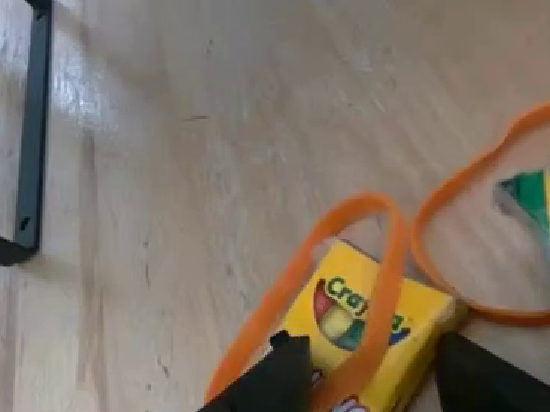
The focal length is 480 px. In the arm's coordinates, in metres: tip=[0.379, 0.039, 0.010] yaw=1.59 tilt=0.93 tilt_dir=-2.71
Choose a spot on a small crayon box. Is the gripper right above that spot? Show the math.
Small crayon box: at (355, 335)
Going straight down, the gripper lands at: (372, 352)
Gap right in the image ≈ -0.005 m
Gap up in the image ≈ 0.005 m
Image right, in the arm's axes = (cos(yaw), sin(yaw)) = (cos(1.59), sin(1.59)) = (-0.019, 1.000)
Image up, in the arm's axes = (-sin(yaw), cos(yaw)) = (-1.000, -0.019)
Move = gap right · image right + gap up · image up = -0.005 · (-0.019, 1.000) + 0.005 · (-1.000, -0.019) = (-0.005, -0.005) m
Target = tip + move = (0.379, 0.039) + (-0.005, -0.005) = (0.374, 0.034) m
Length of the move = √((-0.005)² + (-0.005)²) = 0.007 m
Lined up (within 0.02 m)? 0.007 < 0.02, so yes
